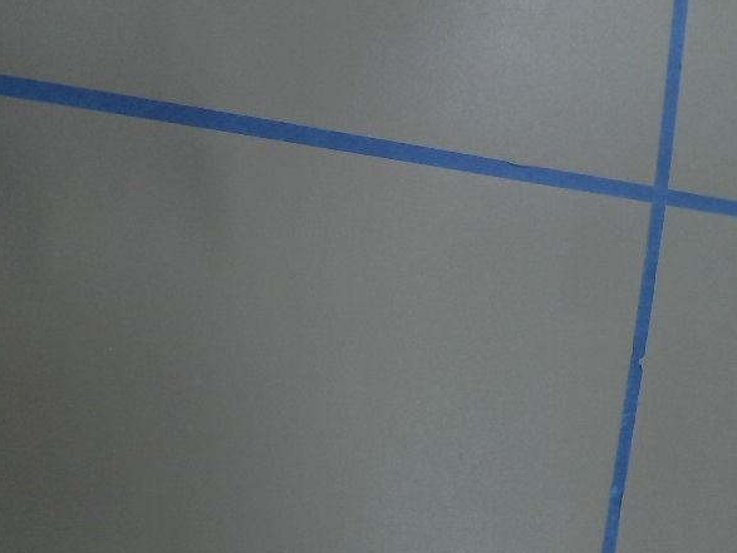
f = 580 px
- Check whether the distance from the camera to point (333,213) is below 20 centimeters.
- Nope
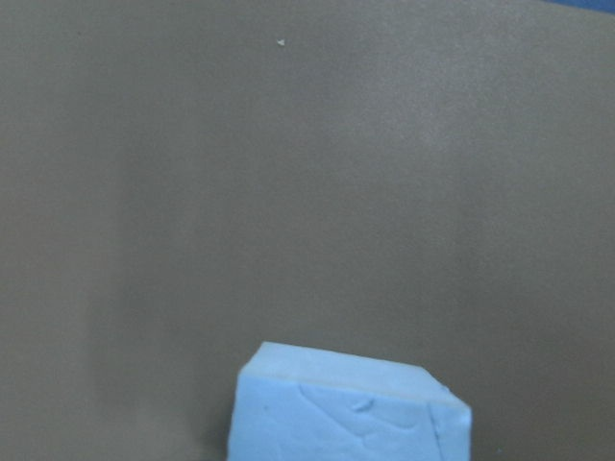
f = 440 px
- Check whether the distance from the camera to point (467,280) is below 7 centimeters.
- Nope
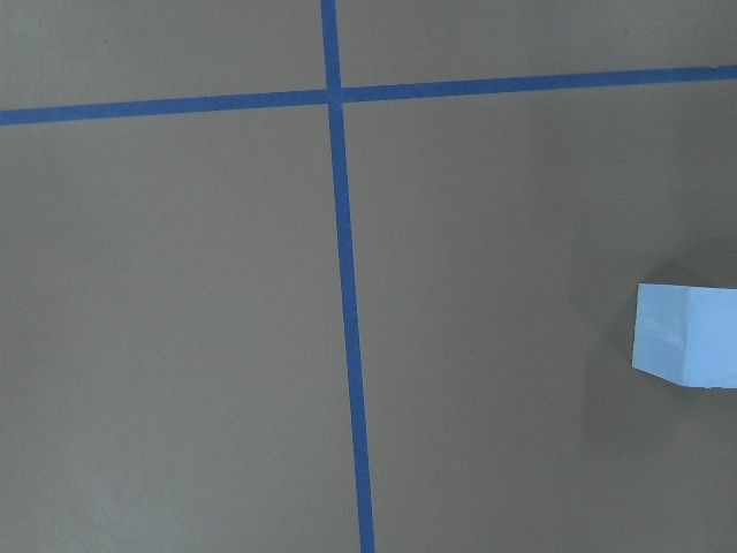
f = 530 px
- Check whether the distance from the camera to point (516,426) is below 20 centimeters.
- Nope
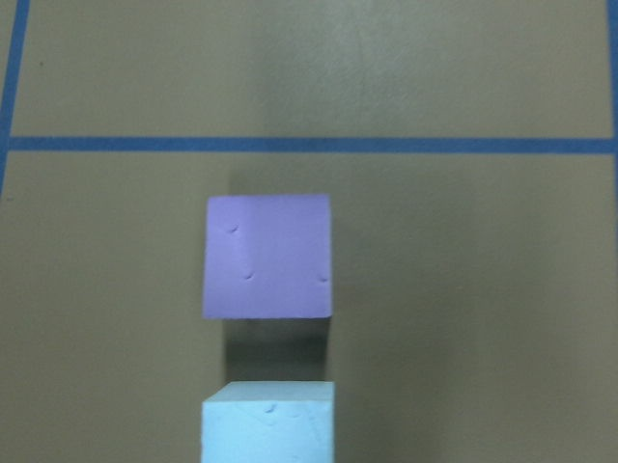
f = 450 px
- Check whether the distance from the camera to point (14,315) is below 48 centimeters.
- Yep
